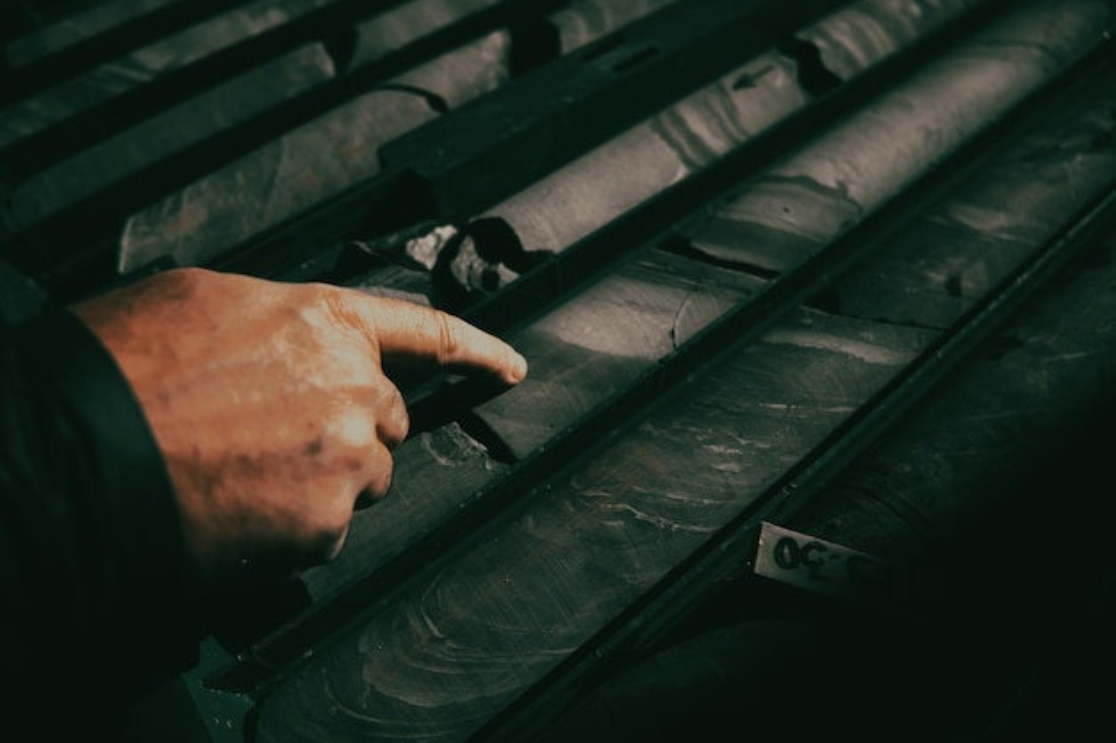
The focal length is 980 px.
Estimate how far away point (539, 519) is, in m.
0.517
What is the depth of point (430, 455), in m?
0.525
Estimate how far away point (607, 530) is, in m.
0.506
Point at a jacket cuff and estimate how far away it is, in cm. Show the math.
Location: (113, 448)
Opposite edges: (52, 309), (173, 583)
Size in the image = √((173 - 52)² + (583 - 309)²) = 300 px
Real size ≈ 11.5 cm
Distance from the camera = focal length · real size / size in the image = 980 · 11.5 / 300 = 37.6 cm
